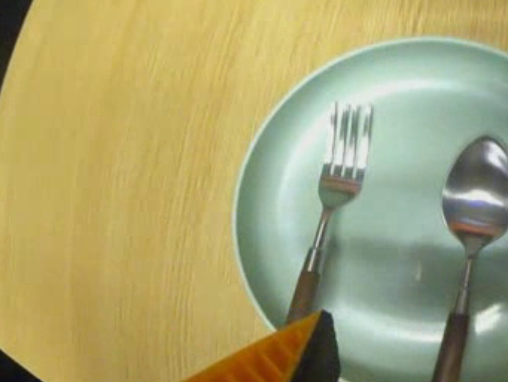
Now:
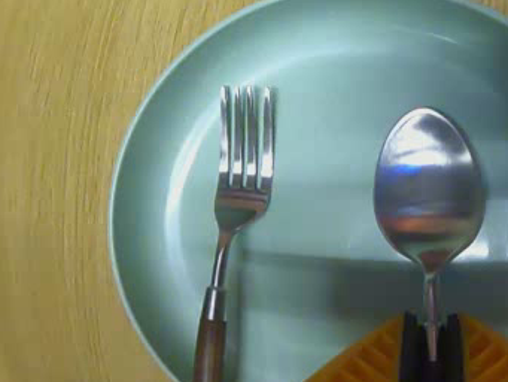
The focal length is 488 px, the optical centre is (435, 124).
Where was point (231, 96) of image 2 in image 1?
[339, 110]
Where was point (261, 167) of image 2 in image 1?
[357, 162]
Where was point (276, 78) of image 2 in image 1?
[375, 100]
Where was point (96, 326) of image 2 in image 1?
[186, 282]
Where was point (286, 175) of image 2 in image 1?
[373, 172]
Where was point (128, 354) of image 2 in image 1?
[212, 306]
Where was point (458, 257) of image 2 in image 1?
[486, 248]
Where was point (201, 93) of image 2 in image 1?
[317, 107]
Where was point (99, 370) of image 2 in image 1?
[178, 321]
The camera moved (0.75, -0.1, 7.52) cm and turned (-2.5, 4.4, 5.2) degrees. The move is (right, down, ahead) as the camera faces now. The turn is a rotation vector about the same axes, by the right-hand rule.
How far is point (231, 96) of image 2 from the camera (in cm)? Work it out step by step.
Match in image 1: (339, 110)
Lens distortion: too large to triangulate
Estimated depth ~ 18.3 cm
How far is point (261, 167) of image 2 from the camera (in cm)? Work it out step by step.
Match in image 1: (357, 162)
Lens distortion: too large to triangulate
Estimated depth ~ 18.2 cm
